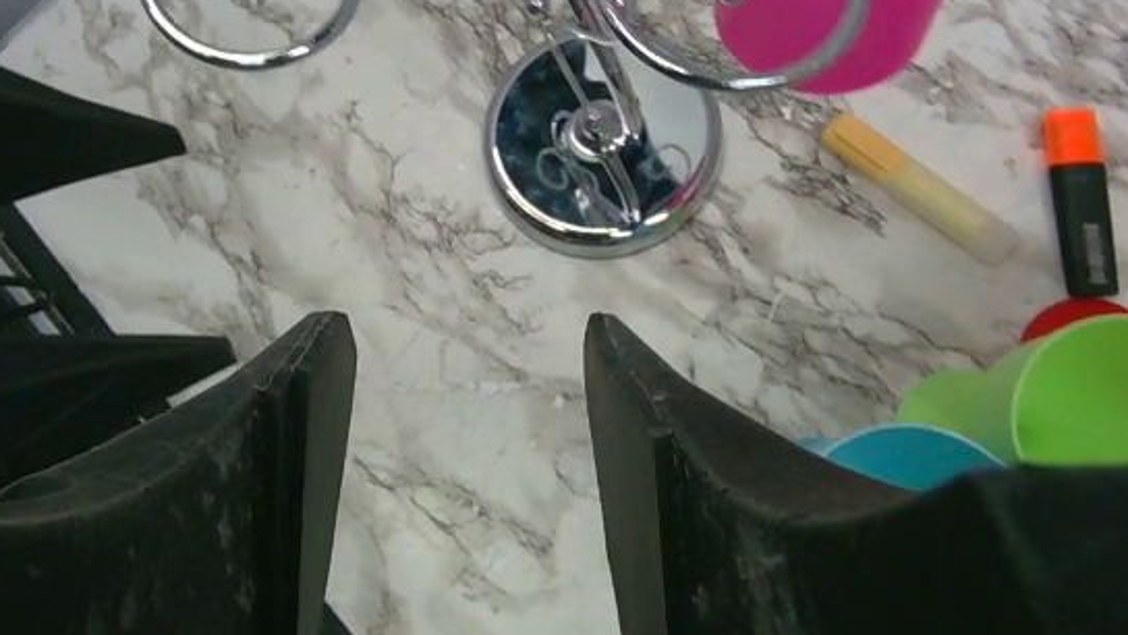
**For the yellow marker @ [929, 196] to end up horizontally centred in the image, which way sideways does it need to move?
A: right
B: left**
B

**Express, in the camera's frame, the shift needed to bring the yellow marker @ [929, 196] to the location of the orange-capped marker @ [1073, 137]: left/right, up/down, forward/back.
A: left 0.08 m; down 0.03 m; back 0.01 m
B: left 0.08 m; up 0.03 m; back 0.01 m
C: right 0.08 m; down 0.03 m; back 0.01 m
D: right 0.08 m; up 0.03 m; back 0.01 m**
D

